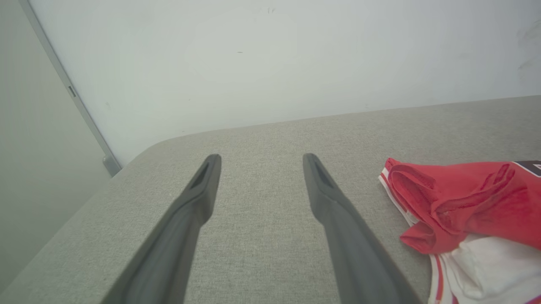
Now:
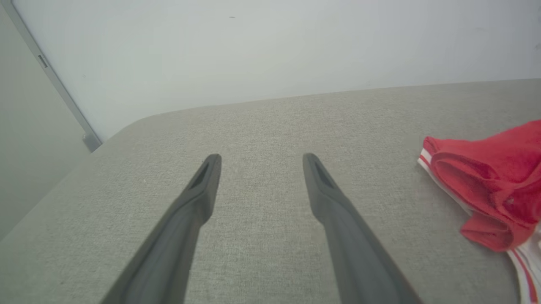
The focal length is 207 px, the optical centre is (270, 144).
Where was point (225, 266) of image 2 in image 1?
[242, 260]
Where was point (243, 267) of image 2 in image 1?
[258, 261]
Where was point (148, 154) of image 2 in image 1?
[171, 172]
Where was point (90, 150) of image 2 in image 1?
[110, 172]
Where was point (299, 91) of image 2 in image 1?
[302, 114]
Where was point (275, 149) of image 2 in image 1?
[282, 166]
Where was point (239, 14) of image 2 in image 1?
[248, 50]
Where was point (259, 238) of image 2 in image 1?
[270, 238]
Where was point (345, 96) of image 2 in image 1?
[342, 118]
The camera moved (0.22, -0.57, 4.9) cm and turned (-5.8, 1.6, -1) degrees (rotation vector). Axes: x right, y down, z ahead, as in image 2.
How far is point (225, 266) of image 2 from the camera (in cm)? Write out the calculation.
Match in image 1: (242, 260)
Lens distortion: small
Corrected for the turn = (242, 260) rotated by (5.8, -1.6, 1) degrees = (236, 234)
Parallax in y = 234 − 266 = -32 px
Pixels from centre = 234 − 144 = 90 px
Depth = (focal length × move down − pixels from centre × move ahead) ÷ parallax = (207 × (-0.57) − 90 × 4.9) ÷ (-32) = (-117.99 − 441) ÷ (-32) = -558.99 ÷ (-32) = 17.5 cm
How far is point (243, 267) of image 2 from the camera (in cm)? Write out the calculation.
Match in image 1: (258, 261)
Lens distortion: small
Corrected for the turn = (258, 261) rotated by (5.8, -1.6, 1) degrees = (251, 235)
Parallax in y = 235 − 267 = -32 px
Pixels from centre = 235 − 144 = 91 px
Depth = (focal length × move down − pixels from centre × move ahead) ÷ parallax = (207 × (-0.57) − 91 × 4.9) ÷ (-32) = (-117.99 − 445.9) ÷ (-32) = -563.89 ÷ (-32) = 17.6 cm
